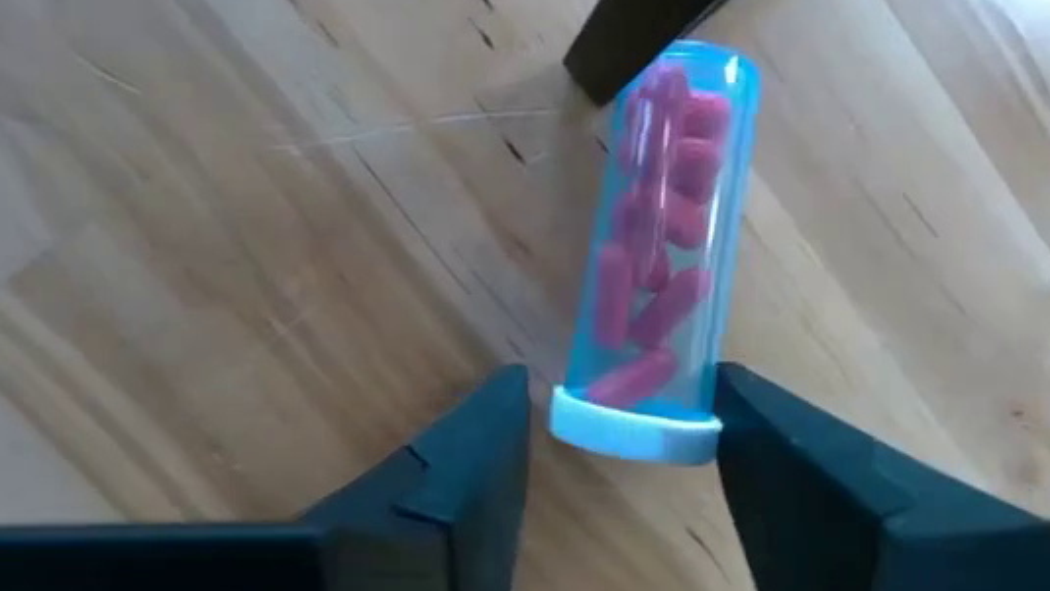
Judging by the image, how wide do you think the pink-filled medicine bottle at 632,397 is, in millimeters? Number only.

22

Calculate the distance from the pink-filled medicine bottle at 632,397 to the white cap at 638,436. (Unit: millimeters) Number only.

6

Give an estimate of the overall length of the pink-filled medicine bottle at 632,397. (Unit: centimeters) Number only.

6.3

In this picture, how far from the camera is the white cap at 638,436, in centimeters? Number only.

9.0

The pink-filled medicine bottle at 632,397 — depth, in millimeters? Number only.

94

